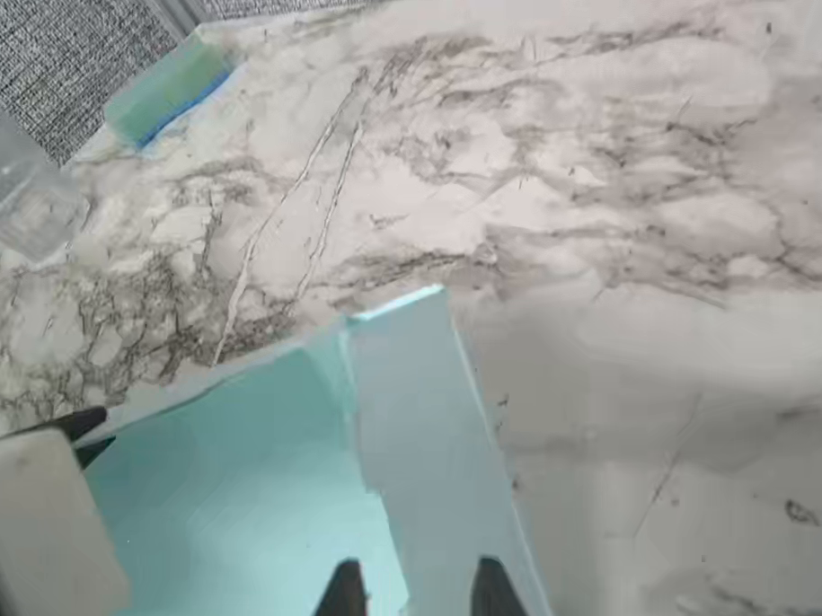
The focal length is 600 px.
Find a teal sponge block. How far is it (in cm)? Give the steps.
Location: (191, 71)
Endpoints: (114, 131), (217, 50)
Span in the image = sqrt((217 - 114)^2 + (131 - 50)^2) = 131 px
Real span: about 11.2 cm
Distance = focal length * real span / span in the image = 600 * 11.2 / 131 = 51.3 cm
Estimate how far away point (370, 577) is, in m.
0.195
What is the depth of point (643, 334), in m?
0.227
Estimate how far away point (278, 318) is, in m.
0.323
